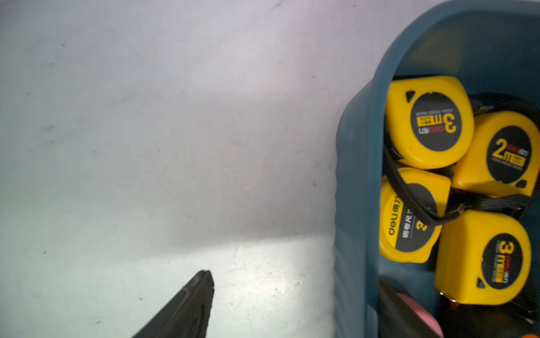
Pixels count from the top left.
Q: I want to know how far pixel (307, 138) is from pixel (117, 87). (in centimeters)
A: 11.9
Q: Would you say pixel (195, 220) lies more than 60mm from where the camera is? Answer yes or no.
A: Yes
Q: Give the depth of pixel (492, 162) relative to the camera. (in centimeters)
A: 10.1
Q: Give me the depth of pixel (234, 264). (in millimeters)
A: 126
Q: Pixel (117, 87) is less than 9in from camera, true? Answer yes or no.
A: Yes
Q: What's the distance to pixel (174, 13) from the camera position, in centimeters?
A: 11.4
